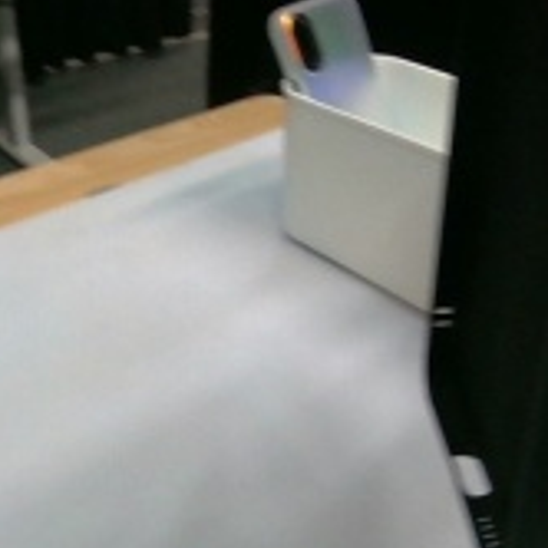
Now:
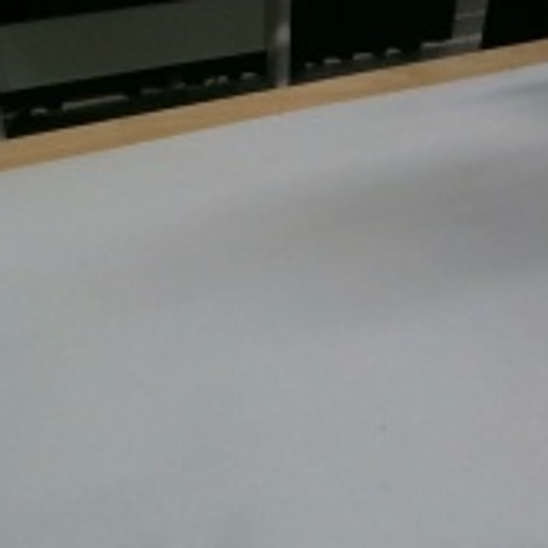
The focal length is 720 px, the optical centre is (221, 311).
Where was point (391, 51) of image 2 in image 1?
[132, 49]
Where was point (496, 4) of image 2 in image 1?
[216, 19]
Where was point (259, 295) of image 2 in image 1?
out of view
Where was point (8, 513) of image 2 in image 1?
out of view
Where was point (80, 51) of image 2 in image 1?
out of view
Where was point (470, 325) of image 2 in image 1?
out of view
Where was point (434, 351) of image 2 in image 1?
out of view
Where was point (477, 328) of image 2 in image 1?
out of view
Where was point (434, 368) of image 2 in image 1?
out of view
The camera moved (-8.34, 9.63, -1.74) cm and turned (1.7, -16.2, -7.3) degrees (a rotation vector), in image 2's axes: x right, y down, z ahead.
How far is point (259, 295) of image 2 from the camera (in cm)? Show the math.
Same point in image 1: out of view, so can't triangulate
Estimated depth ≈ 30.2 cm
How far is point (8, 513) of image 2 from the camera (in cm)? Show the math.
Same point in image 1: out of view, so can't triangulate
Estimated depth ≈ 21.3 cm
